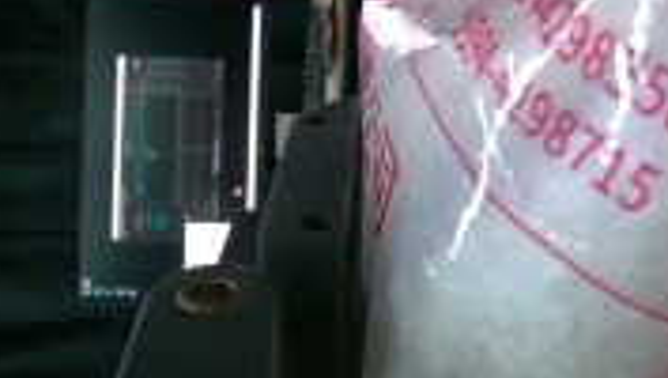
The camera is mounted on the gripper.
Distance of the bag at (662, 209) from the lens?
0.2 ft
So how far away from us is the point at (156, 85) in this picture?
6.6 ft
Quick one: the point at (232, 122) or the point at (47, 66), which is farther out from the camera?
the point at (47, 66)
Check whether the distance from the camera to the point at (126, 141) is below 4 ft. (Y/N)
N
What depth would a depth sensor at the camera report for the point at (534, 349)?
0.2 ft
